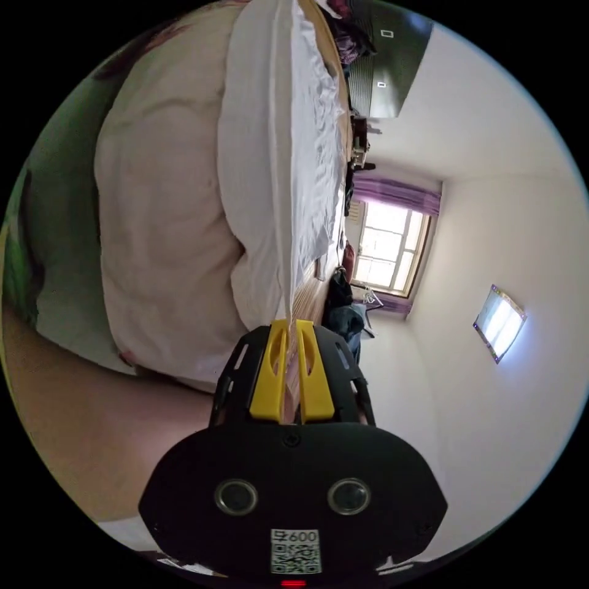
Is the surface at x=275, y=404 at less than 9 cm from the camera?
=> Yes
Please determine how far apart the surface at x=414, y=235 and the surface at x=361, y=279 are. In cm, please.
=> 213 cm
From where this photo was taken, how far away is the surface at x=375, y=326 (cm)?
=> 476 cm
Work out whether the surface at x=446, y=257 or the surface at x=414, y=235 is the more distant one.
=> The surface at x=414, y=235
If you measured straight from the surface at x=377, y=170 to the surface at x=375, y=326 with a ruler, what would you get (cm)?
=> 438 cm
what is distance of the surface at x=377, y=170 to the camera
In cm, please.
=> 344 cm
